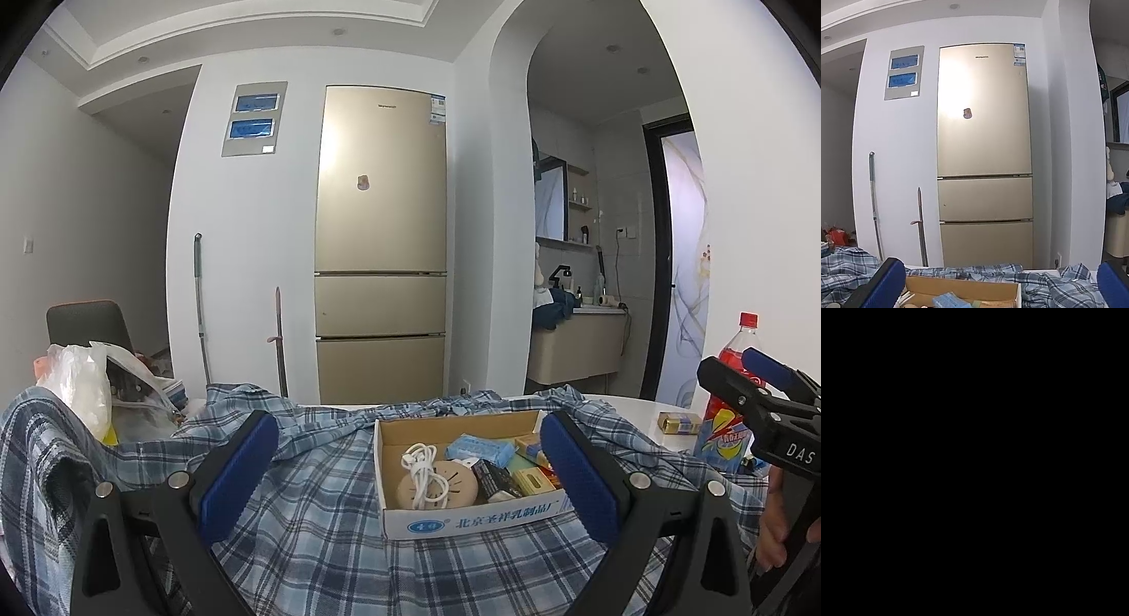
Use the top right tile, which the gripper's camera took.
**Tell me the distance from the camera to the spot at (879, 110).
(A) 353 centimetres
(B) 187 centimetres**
(B)

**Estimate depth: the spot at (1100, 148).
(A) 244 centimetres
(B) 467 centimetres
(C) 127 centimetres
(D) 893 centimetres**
(C)

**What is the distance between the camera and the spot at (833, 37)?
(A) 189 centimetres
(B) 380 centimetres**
(A)

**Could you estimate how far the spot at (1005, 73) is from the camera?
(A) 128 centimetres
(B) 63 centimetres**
(A)

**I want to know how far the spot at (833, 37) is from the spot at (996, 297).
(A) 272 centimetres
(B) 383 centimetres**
(A)

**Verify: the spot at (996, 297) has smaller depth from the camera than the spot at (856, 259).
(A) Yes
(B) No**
(A)

